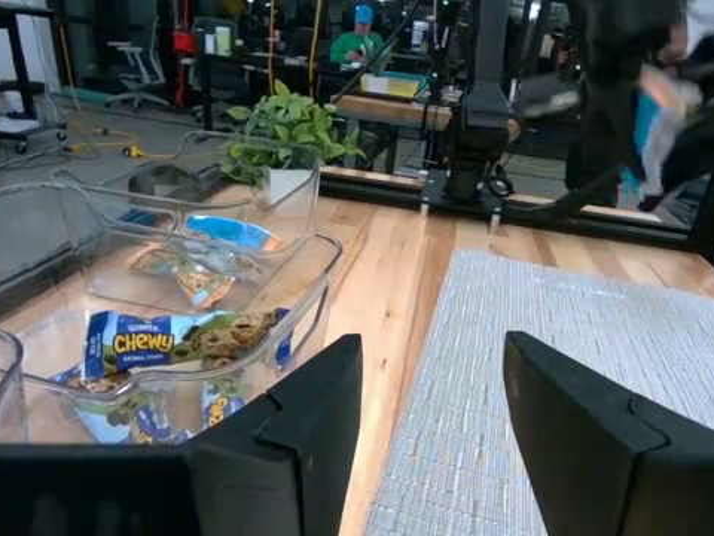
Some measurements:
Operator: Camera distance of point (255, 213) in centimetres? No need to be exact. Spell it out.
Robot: sixty-seven centimetres
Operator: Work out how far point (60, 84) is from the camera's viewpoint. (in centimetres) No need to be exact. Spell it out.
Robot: five hundred nineteen centimetres
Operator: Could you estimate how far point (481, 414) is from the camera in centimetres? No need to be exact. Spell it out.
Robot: thirty-four centimetres
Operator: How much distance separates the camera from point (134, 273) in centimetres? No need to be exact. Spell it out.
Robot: forty-nine centimetres
